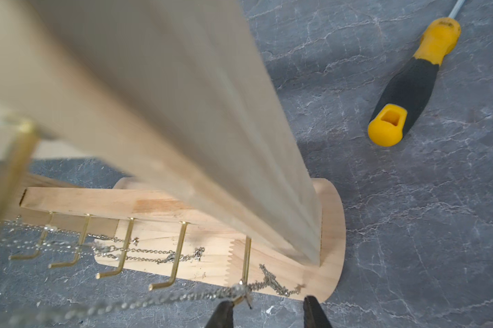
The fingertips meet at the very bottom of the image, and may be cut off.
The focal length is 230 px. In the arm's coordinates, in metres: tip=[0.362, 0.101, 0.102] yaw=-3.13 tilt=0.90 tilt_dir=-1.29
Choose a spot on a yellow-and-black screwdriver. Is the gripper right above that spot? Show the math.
Yellow-and-black screwdriver: pixel (409, 86)
Spot straight below the gripper: (305, 307)
Gap right in the image ≈ 0.094 m
Gap up in the image ≈ 0.145 m
Image right, in the arm's axes = (cos(yaw), sin(yaw)) = (cos(-3.13), sin(-3.13)) = (-1.000, -0.012)
Image up, in the arm's axes = (-sin(yaw), cos(yaw)) = (0.012, -1.000)
Move = gap right × image right + gap up × image up = 0.094 × (-1.000, -0.012) + 0.145 × (0.012, -1.000) = (-0.092, -0.146) m
Goal = tip + move = (0.362, 0.101) + (-0.092, -0.146) = (0.270, -0.045) m
Length of the move = √((-0.092)² + (-0.146)²) = 0.173 m
Lined up (within 0.02 m)? 0.173 ≥ 0.02, so no
